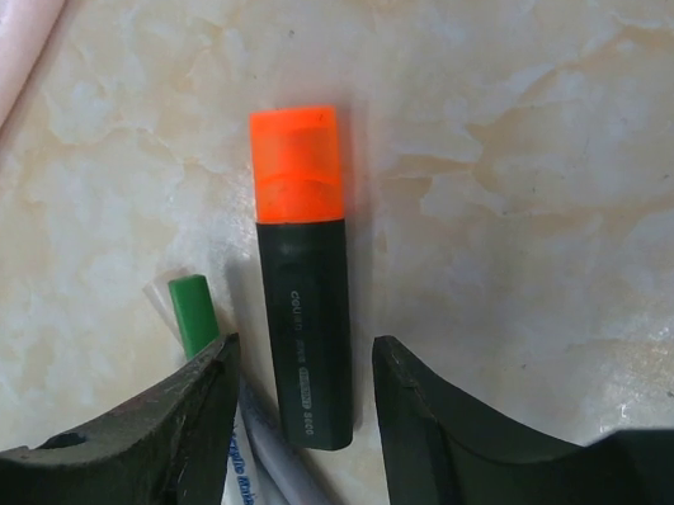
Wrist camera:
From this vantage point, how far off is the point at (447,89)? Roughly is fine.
139mm.
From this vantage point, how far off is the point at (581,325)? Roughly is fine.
136mm.
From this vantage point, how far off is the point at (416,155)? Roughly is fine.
144mm.
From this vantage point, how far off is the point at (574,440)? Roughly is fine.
141mm.
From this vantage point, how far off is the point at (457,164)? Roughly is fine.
141mm.
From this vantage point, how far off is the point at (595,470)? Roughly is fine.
39mm.
